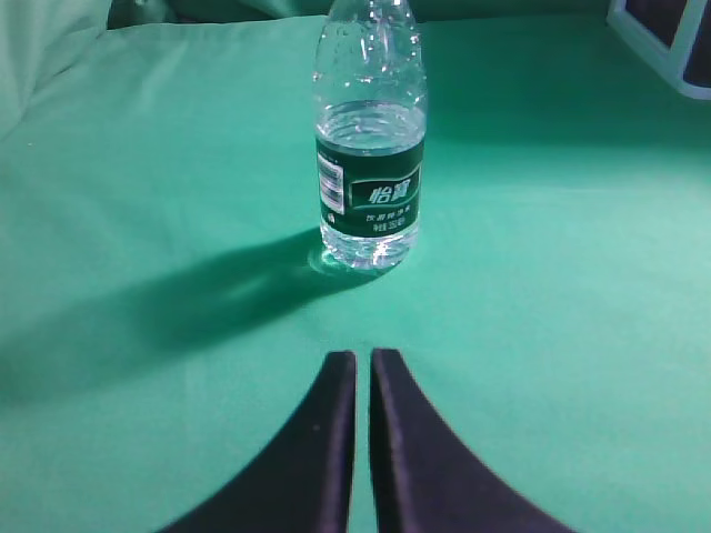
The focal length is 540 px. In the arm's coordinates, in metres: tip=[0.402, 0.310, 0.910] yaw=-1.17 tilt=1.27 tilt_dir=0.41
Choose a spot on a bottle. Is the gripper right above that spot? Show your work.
Bottle: pixel (369, 167)
Going straight down, the gripper lands: below the picture
Gap right in the picture ≈ 0.002 m
Gap up in the picture ≈ 0.168 m
Picture right, in the arm's axes = (cos(yaw), sin(yaw)) = (cos(-1.17), sin(-1.17)) = (0.390, -0.921)
Picture up, in the arm's axes = (-sin(yaw), cos(yaw)) = (0.921, 0.390)
Move = gap right × picture right + gap up × picture up = 0.002 × (0.390, -0.921) + 0.168 × (0.921, 0.390) = (0.156, 0.064) m
Target = tip + move = (0.402, 0.310) + (0.156, 0.064) = (0.558, 0.374) m
Distance to move = √(0.156² + 0.064²) = 0.169 m
Lined up (within 0.02 m)? 0.169 ≥ 0.02, so no
